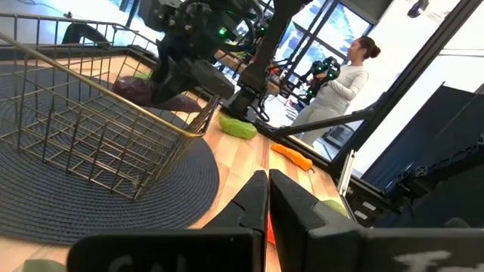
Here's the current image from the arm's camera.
Along the gripper's pointing direction, how far is the fingertip plane from the basket at (x=116, y=142)? Use a full sentence.
Answer:
Looking down the gripper's axis, the fingertips are behind the basket at (x=116, y=142) by 243 mm.
Could you tell me how far to the left or right the basket at (x=116, y=142) is from the fingers? Use a full sentence.
Answer:
Compared with the fingertips, the basket at (x=116, y=142) sits off to the side by 201 mm left.
